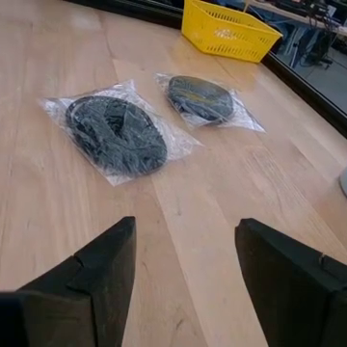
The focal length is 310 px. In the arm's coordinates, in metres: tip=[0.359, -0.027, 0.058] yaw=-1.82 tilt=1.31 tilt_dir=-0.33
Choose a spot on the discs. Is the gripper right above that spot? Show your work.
Discs: at (117, 130)
Going straight down, the gripper lands at: (139, 326)
Offset right in the image ≈ -0.029 m
Offset up in the image ≈ 0.150 m
Image right, in the arm's axes = (cos(yaw), sin(yaw)) = (cos(-1.82), sin(-1.82)) = (-0.247, -0.969)
Image up, in the arm's axes = (-sin(yaw), cos(yaw)) = (0.969, -0.247)
Move = offset right × image right + offset up × image up = -0.029 × (-0.247, -0.969) + 0.150 × (0.969, -0.247) = (0.153, -0.009) m
Goal = tip + move = (0.359, -0.027) + (0.153, -0.009) = (0.512, -0.036) m
Length of the move = √(0.153² + (-0.009)²) = 0.153 m
Lined up (within 0.02 m)? 0.153 ≥ 0.02, so no
